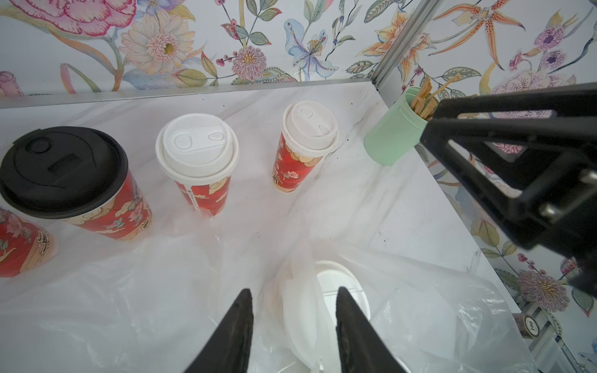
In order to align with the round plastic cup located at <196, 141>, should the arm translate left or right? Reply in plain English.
My answer: left.
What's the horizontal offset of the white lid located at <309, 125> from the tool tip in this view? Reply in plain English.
It comes to 20 millimetres right.
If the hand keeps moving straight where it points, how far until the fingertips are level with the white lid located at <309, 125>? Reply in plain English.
Approximately 233 millimetres.
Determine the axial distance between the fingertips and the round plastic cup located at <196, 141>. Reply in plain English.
165 millimetres ahead.
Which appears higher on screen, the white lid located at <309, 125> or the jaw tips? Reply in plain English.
In the frame, the white lid located at <309, 125> appears higher than the jaw tips.
